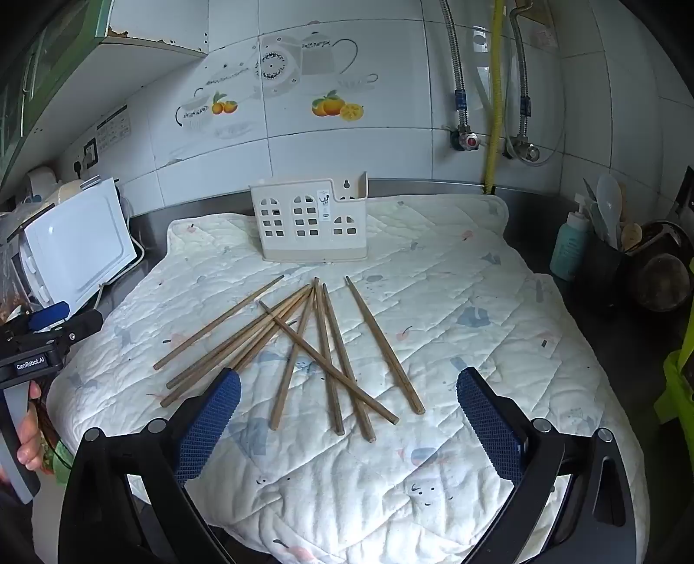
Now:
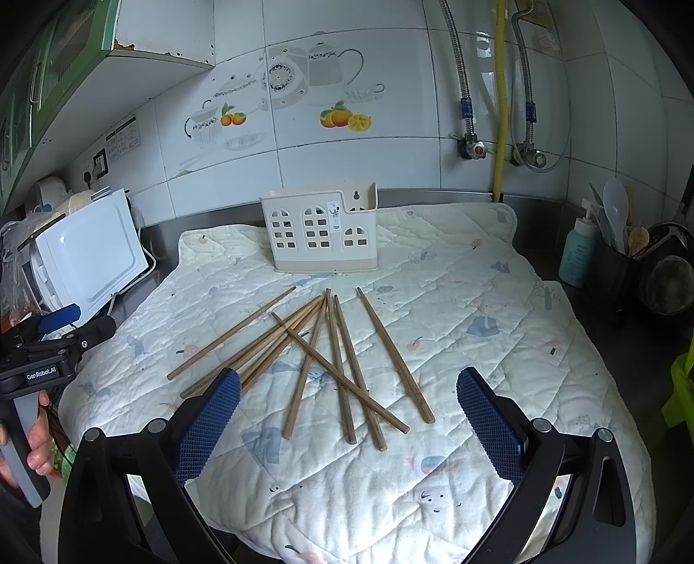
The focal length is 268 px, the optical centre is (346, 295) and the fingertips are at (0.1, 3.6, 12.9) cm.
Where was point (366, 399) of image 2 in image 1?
[355, 389]
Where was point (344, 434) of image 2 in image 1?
[332, 425]
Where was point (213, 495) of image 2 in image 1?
[199, 488]
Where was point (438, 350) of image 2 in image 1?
[427, 340]
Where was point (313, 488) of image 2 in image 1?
[301, 481]
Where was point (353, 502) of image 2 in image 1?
[342, 495]
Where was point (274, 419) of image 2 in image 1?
[260, 410]
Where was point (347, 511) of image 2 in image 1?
[336, 505]
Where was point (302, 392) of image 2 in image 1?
[289, 382]
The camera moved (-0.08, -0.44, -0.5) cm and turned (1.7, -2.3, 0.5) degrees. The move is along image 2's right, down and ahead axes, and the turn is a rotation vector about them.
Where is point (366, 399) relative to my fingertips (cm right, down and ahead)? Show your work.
In image 1: (355, 389)
Lens distortion: small
Corrected for the turn = (355, 389) rotated by (-1.7, 2.3, -0.5) degrees = (367, 398)
Disparity in x = 367 - 366 = 1 px, too small to triangulate
Depth by eye ~ 23.6 cm
Right of the camera ~ 1.9 cm
Down from the camera ~ 9.7 cm
From the fingertips = (right, down, depth) - fingertips = (1.9, 9.7, 23.6) - (0.1, 3.6, 12.9) = (1.8, 6.1, 10.7) cm
Between the fingers? no
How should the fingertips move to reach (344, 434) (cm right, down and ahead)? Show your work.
In image 1: (332, 425)
Lens distortion: too large to triangulate
Depth by eye ~ 21.2 cm
Right of the camera ~ -0.2 cm
Down from the camera ~ 12.3 cm
From the fingertips = (right, down, depth) - fingertips = (-0.2, 12.3, 21.2) - (0.1, 3.6, 12.9) = (-0.3, 8.7, 8.3) cm
Between the fingers? no
